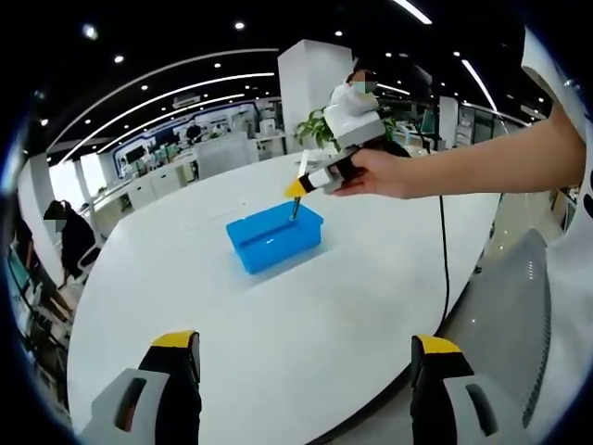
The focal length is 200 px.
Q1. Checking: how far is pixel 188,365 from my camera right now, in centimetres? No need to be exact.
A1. Estimated at 6 centimetres.

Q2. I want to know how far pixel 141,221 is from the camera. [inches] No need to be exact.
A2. Roughly 25 inches from the viewpoint.

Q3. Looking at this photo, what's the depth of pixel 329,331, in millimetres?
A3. Estimated at 240 millimetres.

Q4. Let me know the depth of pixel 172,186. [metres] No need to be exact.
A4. 2.05 metres, roughly.

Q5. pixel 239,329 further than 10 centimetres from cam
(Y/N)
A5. Y

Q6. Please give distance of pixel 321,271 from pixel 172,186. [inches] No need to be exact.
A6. Close to 102 inches.

